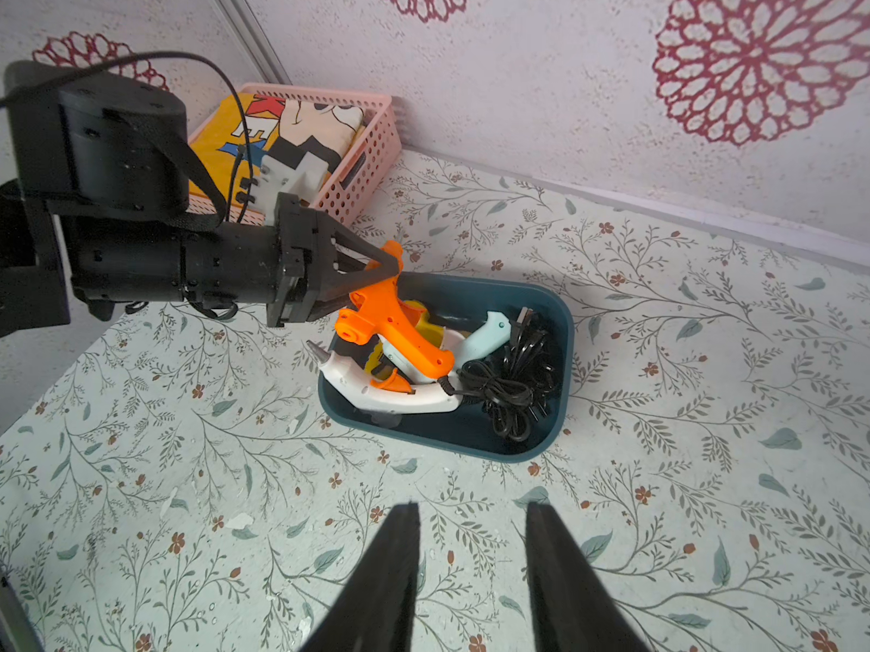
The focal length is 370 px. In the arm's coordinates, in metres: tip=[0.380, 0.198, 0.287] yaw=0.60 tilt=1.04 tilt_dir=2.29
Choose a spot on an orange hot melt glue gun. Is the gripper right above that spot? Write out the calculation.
Orange hot melt glue gun: pixel (386, 318)
Spot straight below the gripper: (532, 555)
Gap right in the picture ≈ -0.107 m
Gap up in the picture ≈ 0.164 m
Picture right, in the arm's axes = (cos(yaw), sin(yaw)) = (cos(0.60), sin(0.60)) = (0.825, 0.565)
Picture up, in the arm's axes = (-sin(yaw), cos(yaw)) = (-0.565, 0.825)
Move = gap right · picture right + gap up · picture up = -0.107 · (0.825, 0.565) + 0.164 · (-0.565, 0.825) = (-0.181, 0.075) m
Goal = tip + move = (0.380, 0.198) + (-0.181, 0.075) = (0.199, 0.273) m
Distance to move = √((-0.181)² + 0.075²) = 0.196 m
Lined up (within 0.02 m)? 0.196 ≥ 0.02, so no
